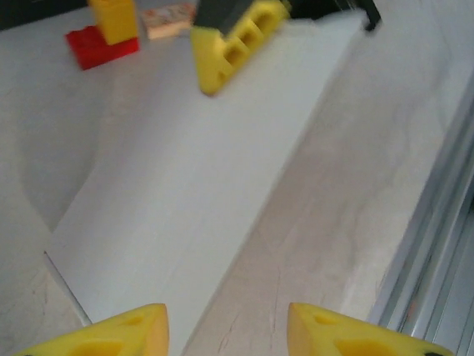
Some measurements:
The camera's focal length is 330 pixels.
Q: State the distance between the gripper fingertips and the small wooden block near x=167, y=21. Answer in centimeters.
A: approx. 34.9 cm
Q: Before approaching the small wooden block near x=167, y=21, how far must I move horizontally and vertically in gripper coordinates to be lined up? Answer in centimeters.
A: left 6.2 cm; up 9.0 cm
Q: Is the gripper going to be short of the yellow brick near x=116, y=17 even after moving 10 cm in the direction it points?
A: yes
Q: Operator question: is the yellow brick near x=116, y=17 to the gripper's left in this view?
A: yes
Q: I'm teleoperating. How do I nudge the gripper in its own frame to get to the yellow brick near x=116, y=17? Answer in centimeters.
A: left 10.1 cm; up 9.1 cm; forward 27.5 cm
